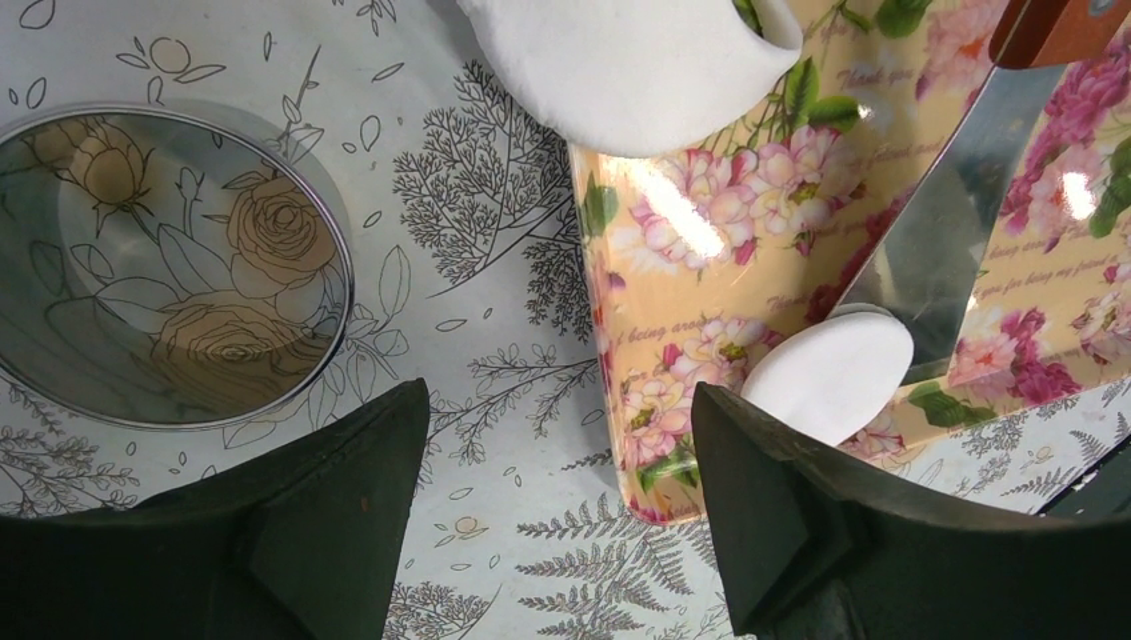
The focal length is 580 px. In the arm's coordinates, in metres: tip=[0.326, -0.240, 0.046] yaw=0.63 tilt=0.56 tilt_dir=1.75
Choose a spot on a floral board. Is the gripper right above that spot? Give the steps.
Floral board: pixel (736, 226)
Where the gripper would land: (532, 348)
Gap right in the picture: about 0.063 m
Gap up in the picture: about 0.036 m
Picture right, in the arm's axes = (cos(yaw), sin(yaw)) = (cos(0.63), sin(0.63)) = (0.808, 0.589)
Picture up, in the arm's axes = (-sin(yaw), cos(yaw)) = (-0.589, 0.808)
Move = gap right * picture right + gap up * picture up = 0.063 * (0.808, 0.589) + 0.036 * (-0.589, 0.808) = (0.030, 0.066) m
New position = tip + move = (0.326, -0.240) + (0.030, 0.066) = (0.356, -0.174) m
Distance to move = sqrt(0.030^2 + 0.066^2) = 0.072 m
Lined up (within 0.02 m)? 0.072 >= 0.02, so no
